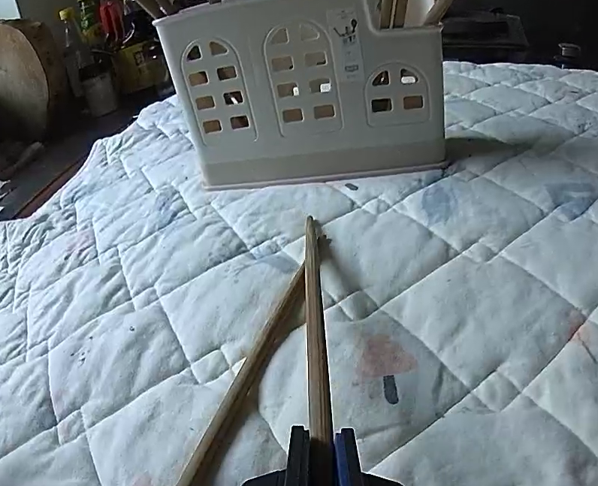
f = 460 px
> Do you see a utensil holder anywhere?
Yes
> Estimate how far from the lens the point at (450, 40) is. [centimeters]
78.2 cm
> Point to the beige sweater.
I can't spot any beige sweater.
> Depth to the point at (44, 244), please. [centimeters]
36.6 cm
